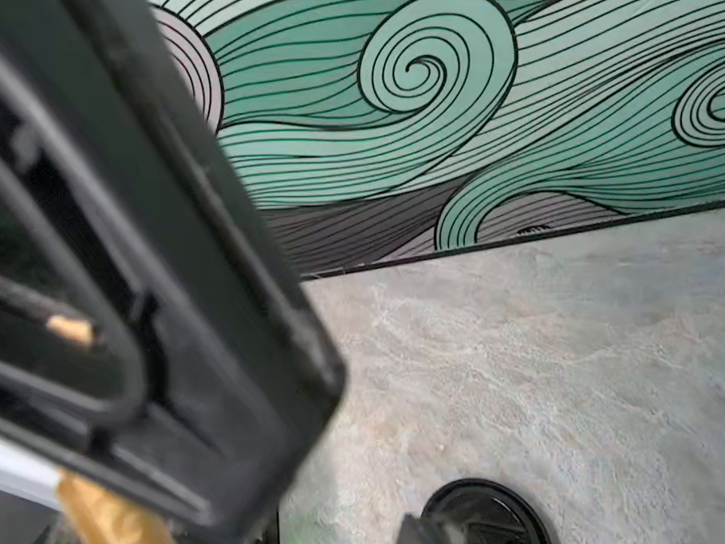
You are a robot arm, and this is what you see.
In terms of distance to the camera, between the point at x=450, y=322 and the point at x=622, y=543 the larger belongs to the point at x=450, y=322.
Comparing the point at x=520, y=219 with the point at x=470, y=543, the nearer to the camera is the point at x=470, y=543.
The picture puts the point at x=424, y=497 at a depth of 47.1cm.
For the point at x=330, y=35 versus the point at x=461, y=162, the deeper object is the point at x=461, y=162.
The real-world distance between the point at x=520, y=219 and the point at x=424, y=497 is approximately 32.9cm.
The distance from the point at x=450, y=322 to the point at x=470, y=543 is 20.0cm.
